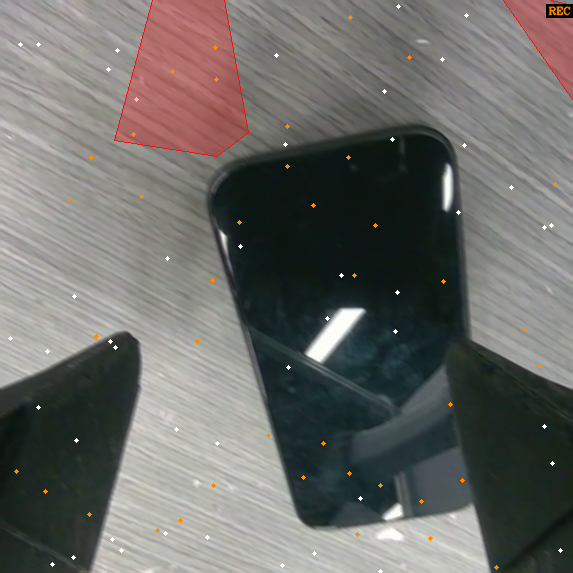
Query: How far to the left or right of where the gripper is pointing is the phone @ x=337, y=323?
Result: 0.015 m right, roughly.
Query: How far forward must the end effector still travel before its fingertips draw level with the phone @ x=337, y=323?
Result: 0.016 m ahead.
